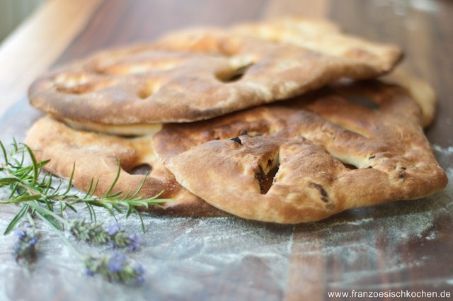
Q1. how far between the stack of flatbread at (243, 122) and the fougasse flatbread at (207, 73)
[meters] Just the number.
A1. 0.056

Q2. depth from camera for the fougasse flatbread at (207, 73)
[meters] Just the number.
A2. 0.592

